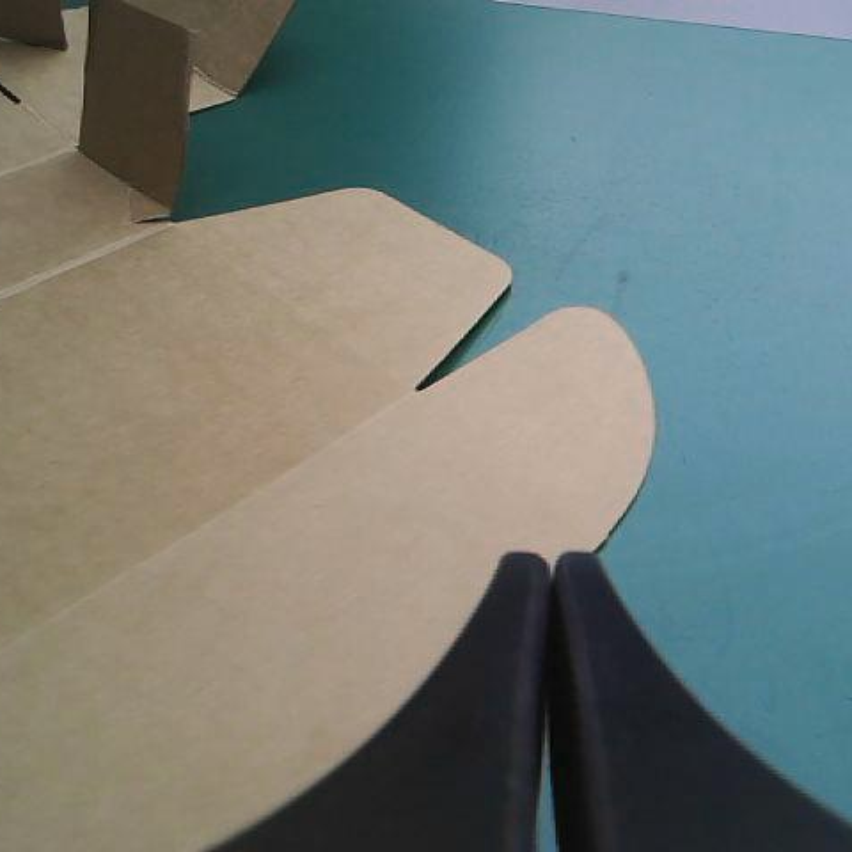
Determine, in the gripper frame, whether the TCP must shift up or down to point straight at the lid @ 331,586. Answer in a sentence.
In the gripper frame, pointing straight at the lid @ 331,586 requires the gripper to move down.

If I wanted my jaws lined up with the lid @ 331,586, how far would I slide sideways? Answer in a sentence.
The side offset from the fingertips to the lid @ 331,586 works out to 6.2 cm left.

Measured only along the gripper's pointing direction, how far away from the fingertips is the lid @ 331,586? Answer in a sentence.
Ignoring sideways offset, the lid @ 331,586 is ahead of the fingertips along the gripper's pointing direction by 11.5 cm.

